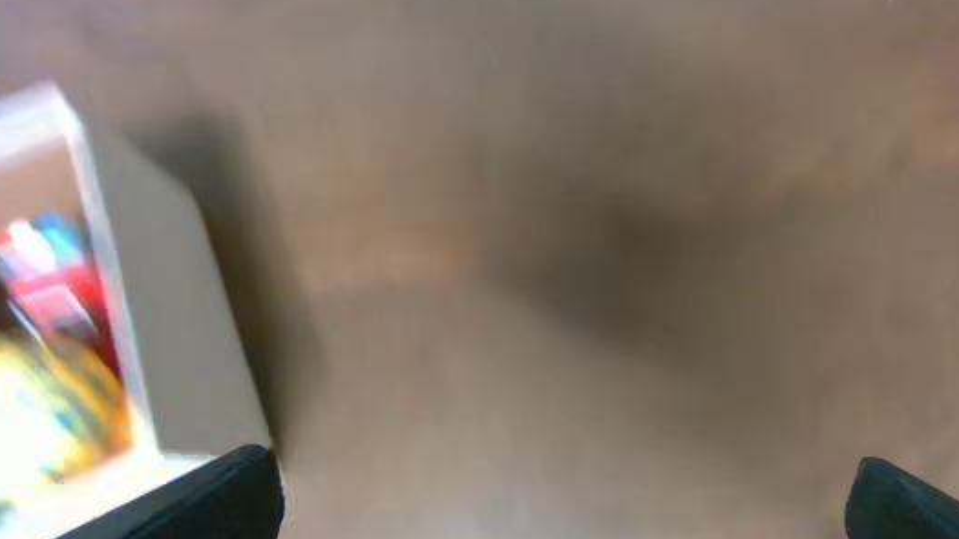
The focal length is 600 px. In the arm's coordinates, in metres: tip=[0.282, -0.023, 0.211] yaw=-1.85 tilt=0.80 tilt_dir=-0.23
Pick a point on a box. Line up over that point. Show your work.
Box: at (55, 165)
Where the gripper would land: (580, 509)
Offset right in the picture ≈ -0.256 m
Offset up in the picture ≈ 0.156 m
Picture right, in the arm's axes = (cos(yaw), sin(yaw)) = (cos(-1.85), sin(-1.85)) = (-0.276, -0.961)
Picture up, in the arm's axes = (-sin(yaw), cos(yaw)) = (0.961, -0.276)
Move = offset right × picture right + offset up × picture up = -0.256 × (-0.276, -0.961) + 0.156 × (0.961, -0.276) = (0.221, 0.203) m
Goal = tip + move = (0.282, -0.023) + (0.221, 0.203) = (0.503, 0.180) m
Distance to move = √(0.221² + 0.203²) = 0.300 m
Lined up before the move (within 0.02 m)? 0.300 ≥ 0.02, so no
